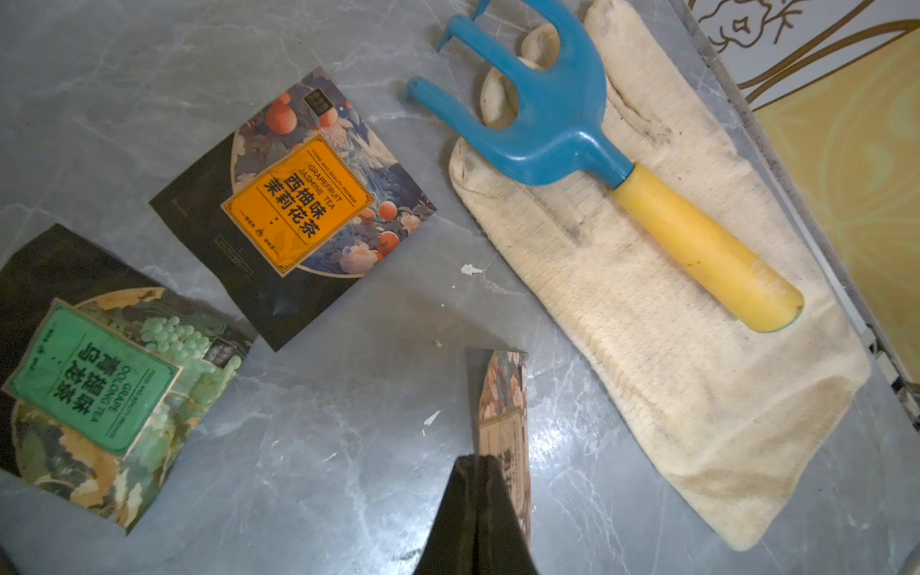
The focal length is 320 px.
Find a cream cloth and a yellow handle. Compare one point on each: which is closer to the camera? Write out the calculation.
Cream cloth: pixel (733, 400), depth ≈ 17.5 cm
Yellow handle: pixel (745, 284), depth ≈ 15.2 cm
Depths: 15.2 < 17.5
Answer: yellow handle
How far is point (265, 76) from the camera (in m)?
0.148
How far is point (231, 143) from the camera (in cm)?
14.2
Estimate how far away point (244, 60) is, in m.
0.146
